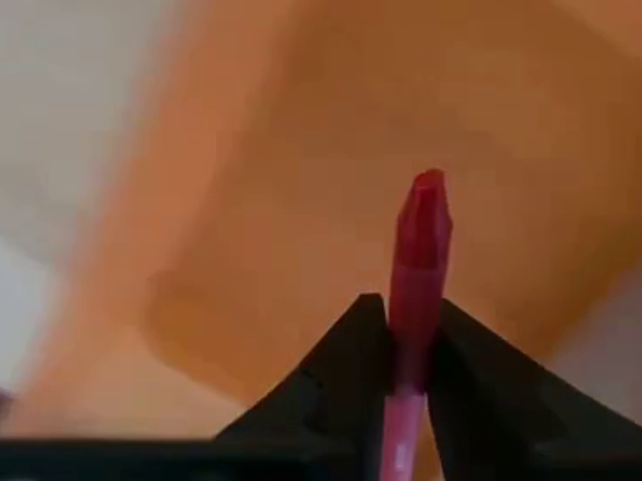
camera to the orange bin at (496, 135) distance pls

~15.2 cm.

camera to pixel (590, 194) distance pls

~15.5 cm.

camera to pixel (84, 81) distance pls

~16.2 cm.

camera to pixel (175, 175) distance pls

~17.1 cm.

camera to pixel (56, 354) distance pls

~21.3 cm.

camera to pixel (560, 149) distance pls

~15.1 cm.

